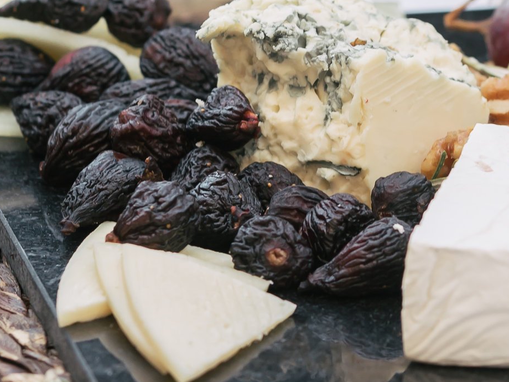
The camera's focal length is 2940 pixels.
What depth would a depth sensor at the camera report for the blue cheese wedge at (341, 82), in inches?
Approx. 37.5 inches.
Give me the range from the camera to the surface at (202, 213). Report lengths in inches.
Approx. 36.2 inches.
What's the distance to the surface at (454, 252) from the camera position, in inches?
Approx. 34.3 inches.
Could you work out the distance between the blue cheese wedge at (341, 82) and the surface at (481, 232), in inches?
Approx. 3.8 inches.
